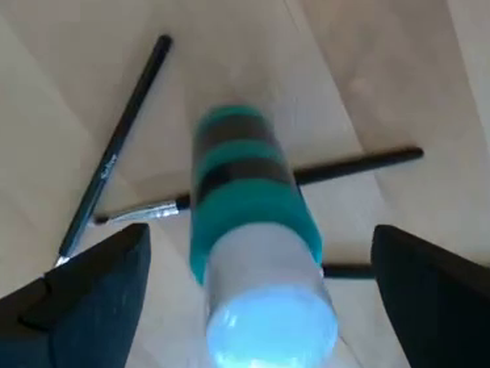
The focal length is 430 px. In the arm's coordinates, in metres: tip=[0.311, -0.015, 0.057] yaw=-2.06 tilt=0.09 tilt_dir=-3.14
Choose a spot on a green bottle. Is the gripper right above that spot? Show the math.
Green bottle: pixel (247, 233)
Spot straight below the gripper: (266, 242)
Offset right in the image ≈ -0.007 m
Offset up in the image ≈ 0.010 m
Image right, in the arm's axes = (cos(yaw), sin(yaw)) = (cos(-2.06), sin(-2.06)) = (-0.470, -0.883)
Image up, in the arm's axes = (-sin(yaw), cos(yaw)) = (0.883, -0.470)
Move = offset right × image right + offset up × image up = -0.007 × (-0.470, -0.883) + 0.010 × (0.883, -0.470) = (0.012, 0.001) m
Target = tip + move = (0.311, -0.015) + (0.012, 0.001) = (0.323, -0.014) m
Distance to move = √(0.012² + 0.001²) = 0.012 m
Lined up (within 0.02 m)? 0.012 < 0.02, so yes
